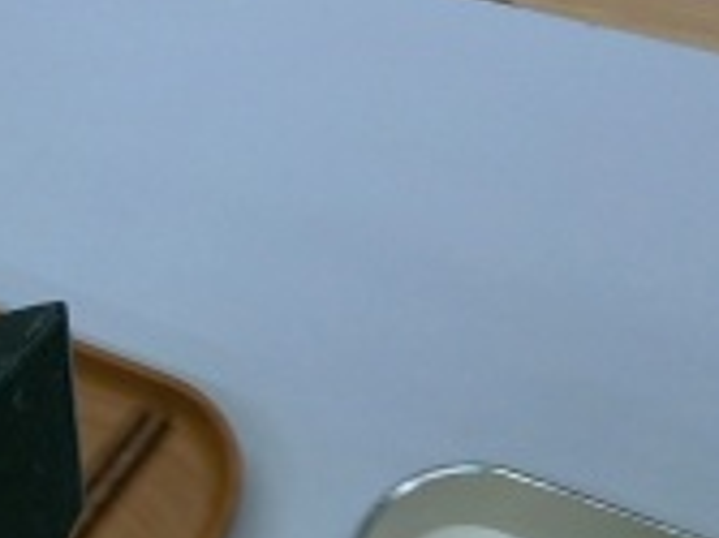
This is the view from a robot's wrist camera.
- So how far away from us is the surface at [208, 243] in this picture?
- around 11.7 in
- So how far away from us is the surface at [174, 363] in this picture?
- around 10.5 in
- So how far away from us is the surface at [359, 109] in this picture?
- around 13.5 in
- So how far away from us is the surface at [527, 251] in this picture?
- around 11.6 in
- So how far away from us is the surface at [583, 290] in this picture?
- around 11.2 in
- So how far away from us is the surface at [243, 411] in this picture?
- around 10.1 in
